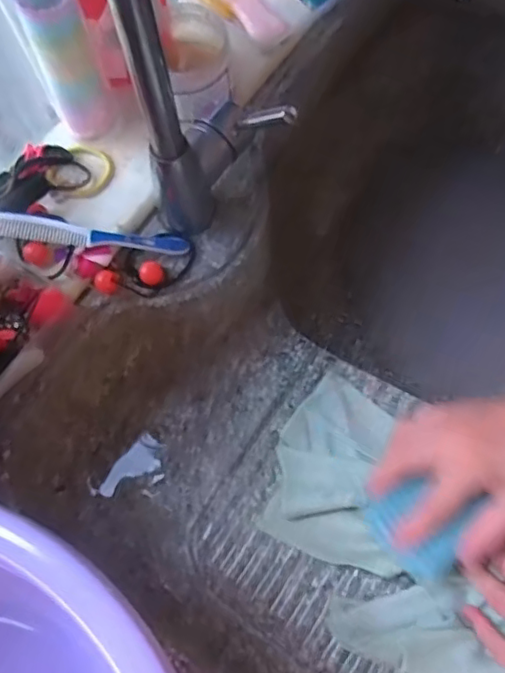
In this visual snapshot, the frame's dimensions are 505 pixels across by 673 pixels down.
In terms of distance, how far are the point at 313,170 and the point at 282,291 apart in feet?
0.554

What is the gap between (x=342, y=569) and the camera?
19.67 inches

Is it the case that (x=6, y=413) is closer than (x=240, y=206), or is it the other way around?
(x=6, y=413)

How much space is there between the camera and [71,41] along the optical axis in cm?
46.6

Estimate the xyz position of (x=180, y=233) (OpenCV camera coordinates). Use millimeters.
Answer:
(-64, -92, 535)

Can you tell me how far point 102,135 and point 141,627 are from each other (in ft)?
1.407

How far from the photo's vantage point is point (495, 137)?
2.607 ft

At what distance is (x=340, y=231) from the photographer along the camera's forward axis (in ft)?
2.501

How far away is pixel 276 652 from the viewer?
1.588 feet

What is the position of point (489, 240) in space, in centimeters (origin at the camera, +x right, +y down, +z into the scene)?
(31.4, -12.7, 78.5)

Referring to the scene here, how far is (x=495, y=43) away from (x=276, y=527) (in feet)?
2.108

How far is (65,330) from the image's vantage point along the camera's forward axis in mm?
504

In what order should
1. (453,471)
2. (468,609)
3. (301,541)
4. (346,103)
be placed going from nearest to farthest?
(453,471)
(468,609)
(301,541)
(346,103)

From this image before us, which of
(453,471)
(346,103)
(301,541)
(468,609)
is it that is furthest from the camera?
(346,103)

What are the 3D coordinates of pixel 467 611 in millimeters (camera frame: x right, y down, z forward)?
(165, 211, 456)

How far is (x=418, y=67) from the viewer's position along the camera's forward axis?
75.8 cm

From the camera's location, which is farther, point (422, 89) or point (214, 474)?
point (422, 89)

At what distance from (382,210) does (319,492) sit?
16.53 inches

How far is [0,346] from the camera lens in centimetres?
45.8

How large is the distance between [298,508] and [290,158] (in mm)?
430

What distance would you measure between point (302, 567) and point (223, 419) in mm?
154

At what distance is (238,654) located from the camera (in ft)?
1.588

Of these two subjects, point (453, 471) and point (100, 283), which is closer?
point (453, 471)
